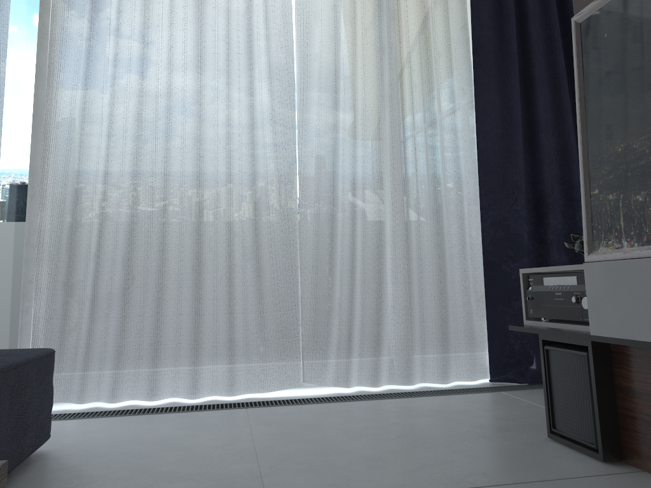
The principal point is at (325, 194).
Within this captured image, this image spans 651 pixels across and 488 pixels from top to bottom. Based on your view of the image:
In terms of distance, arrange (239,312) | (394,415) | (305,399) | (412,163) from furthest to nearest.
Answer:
(412,163) → (239,312) → (305,399) → (394,415)

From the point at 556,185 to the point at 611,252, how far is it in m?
1.53

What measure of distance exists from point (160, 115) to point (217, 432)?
1.41 metres

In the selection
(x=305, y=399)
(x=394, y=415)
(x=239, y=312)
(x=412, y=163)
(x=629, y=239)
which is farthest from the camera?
(x=412, y=163)

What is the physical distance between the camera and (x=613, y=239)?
55.4 inches

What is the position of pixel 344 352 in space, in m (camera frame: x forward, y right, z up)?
(2.52, 0.08, -0.71)

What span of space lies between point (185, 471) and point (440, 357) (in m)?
1.44

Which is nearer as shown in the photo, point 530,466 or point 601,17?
point 530,466

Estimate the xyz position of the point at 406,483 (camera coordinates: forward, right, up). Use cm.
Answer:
(131, 19, -68)

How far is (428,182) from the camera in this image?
272cm

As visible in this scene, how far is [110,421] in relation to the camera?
2.04 m

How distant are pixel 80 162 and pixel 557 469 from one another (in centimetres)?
208

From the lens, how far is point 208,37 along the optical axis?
8.72ft

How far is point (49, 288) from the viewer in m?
2.36

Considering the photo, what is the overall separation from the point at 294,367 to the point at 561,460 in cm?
127

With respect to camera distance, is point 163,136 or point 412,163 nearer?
point 163,136

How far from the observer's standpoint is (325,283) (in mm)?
2542

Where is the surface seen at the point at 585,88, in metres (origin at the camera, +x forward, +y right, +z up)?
(1.55, 0.72, 0.29)

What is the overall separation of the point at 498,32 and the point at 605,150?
5.48ft

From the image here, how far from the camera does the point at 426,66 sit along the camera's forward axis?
279cm

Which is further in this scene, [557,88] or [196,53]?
[557,88]

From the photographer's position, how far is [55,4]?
255 centimetres

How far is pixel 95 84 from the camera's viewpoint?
250 cm
